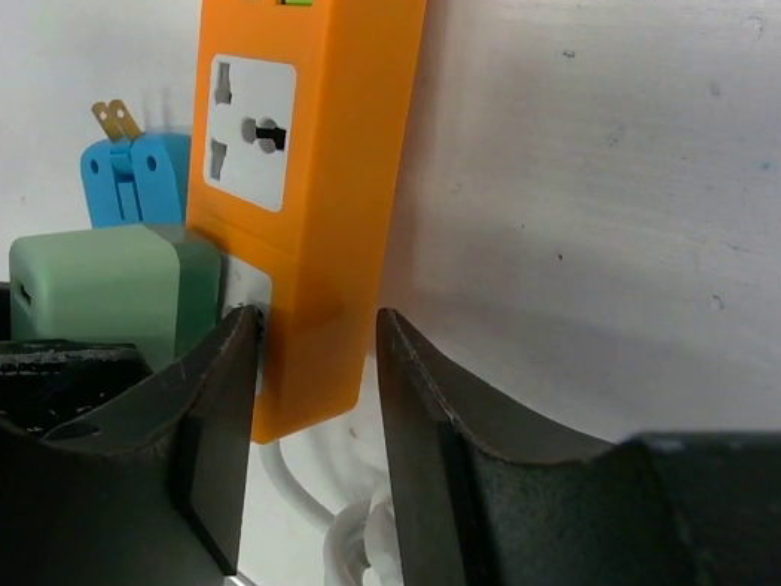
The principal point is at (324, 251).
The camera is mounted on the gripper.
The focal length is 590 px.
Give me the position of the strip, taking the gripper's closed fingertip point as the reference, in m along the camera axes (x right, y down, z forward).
(-0.003, -0.048, -0.025)

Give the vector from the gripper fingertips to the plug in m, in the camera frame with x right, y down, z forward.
(-0.046, -0.008, -0.020)

